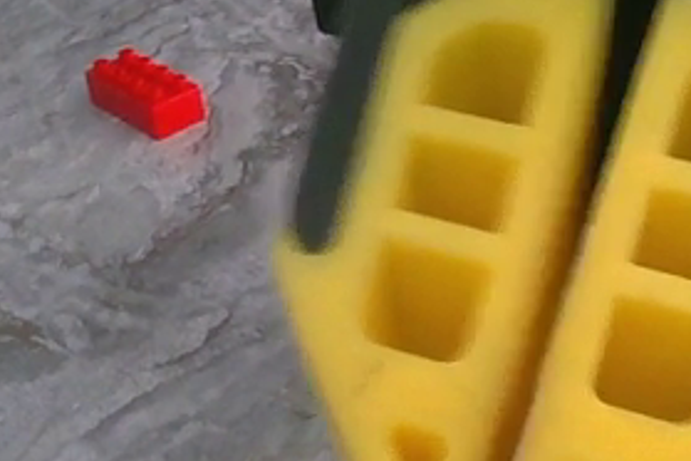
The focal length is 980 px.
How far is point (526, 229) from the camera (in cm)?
9.1
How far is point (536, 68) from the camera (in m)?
0.10
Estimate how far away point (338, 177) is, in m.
0.09
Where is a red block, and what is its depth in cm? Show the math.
Position in the image: (142, 92)
Endpoints: (90, 67), (201, 123)
Size in the image = √((201 - 90)² + (123 - 67)²) = 124 px
Actual size ≈ 6.9 cm
Depth = focal length × actual size / size in the image = 980 × 6.9 / 124 = 54.5 cm
